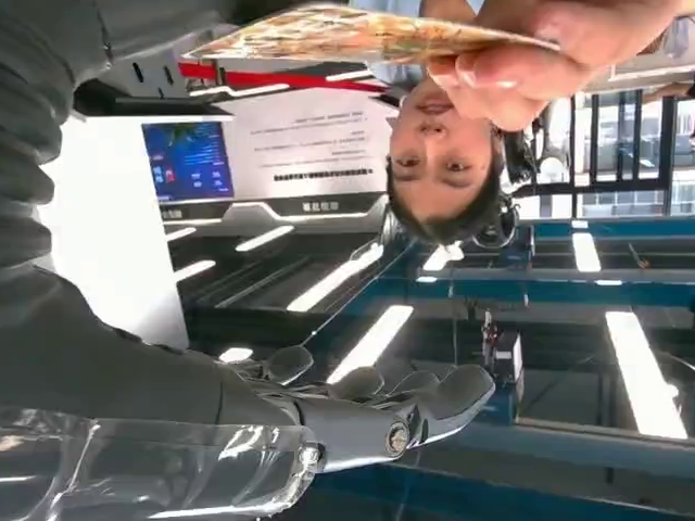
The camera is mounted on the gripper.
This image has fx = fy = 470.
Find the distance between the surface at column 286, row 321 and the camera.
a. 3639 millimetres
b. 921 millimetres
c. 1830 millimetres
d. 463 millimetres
a.
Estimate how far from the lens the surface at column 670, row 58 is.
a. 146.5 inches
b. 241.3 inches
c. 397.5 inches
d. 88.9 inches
d.
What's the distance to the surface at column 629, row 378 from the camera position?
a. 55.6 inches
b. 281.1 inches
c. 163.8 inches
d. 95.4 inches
d.
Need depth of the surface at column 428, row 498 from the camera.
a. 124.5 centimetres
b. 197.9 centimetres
b.
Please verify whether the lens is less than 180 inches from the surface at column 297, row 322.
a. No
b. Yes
b.
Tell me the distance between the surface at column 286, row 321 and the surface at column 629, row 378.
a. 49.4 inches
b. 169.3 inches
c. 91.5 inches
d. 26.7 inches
c.
